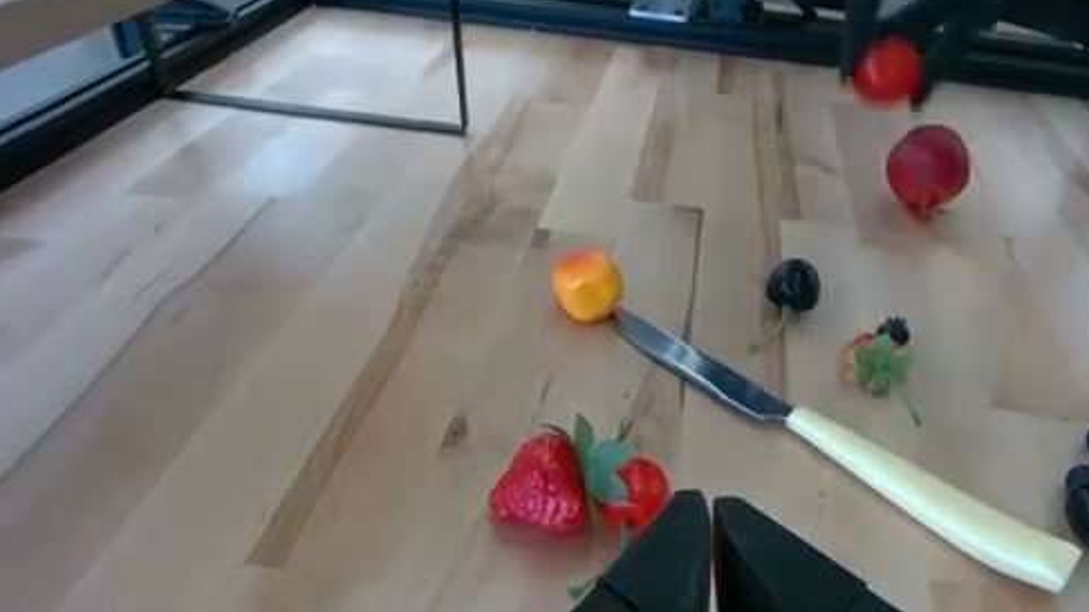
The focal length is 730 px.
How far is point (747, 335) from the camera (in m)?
0.332
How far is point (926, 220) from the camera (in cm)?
42.8
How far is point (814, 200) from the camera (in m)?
0.435
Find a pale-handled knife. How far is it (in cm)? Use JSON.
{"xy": [1009, 545], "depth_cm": 24.1}
